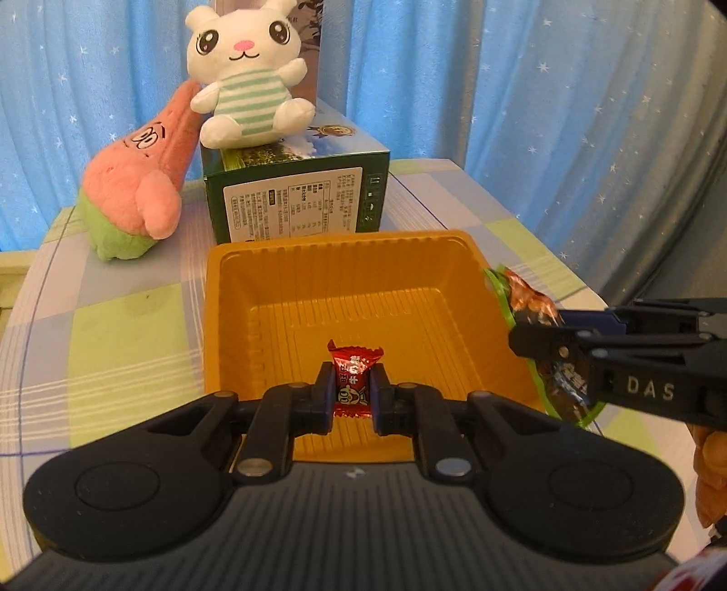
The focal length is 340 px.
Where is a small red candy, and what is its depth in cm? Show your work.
Pixel: (354, 379)
Edges: (344, 416), (356, 346)
Apparent span = sqrt((356 - 344)**2 + (416 - 346)**2) = 71 px
Actual span ~ 3.2 cm
Depth = focal length * actual span / apparent span = 340 * 3.2 / 71 = 15.3 cm
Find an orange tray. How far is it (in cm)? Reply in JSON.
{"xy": [236, 318], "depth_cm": 29.2}
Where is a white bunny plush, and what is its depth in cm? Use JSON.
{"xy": [245, 77], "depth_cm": 27.2}
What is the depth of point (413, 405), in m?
0.10
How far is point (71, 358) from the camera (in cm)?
26.3
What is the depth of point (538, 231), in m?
0.96
